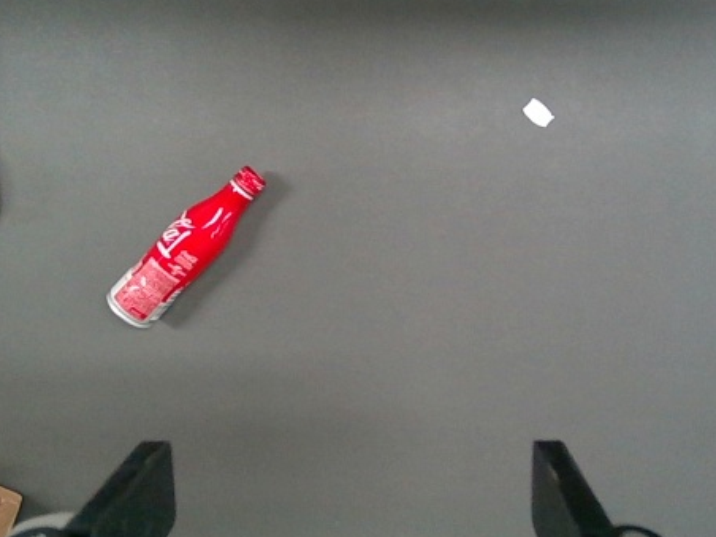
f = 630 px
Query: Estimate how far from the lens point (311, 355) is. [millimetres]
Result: 611 millimetres.
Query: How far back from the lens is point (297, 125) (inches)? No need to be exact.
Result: Close to 23 inches.
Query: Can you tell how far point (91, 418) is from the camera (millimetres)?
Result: Around 630 millimetres.
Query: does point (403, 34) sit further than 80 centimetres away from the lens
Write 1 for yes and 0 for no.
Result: 0
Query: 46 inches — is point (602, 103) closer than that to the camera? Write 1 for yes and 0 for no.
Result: 1
